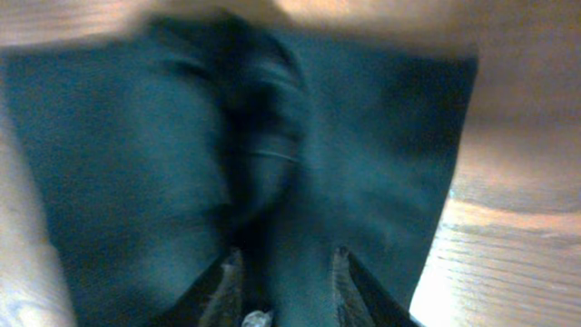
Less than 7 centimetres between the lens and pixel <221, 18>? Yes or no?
No.
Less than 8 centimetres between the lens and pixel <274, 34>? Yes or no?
No.
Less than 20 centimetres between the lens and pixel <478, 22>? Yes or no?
Yes.
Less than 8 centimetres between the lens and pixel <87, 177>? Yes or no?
No.
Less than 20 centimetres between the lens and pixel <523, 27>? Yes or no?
Yes.
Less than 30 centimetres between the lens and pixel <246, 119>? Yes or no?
Yes.
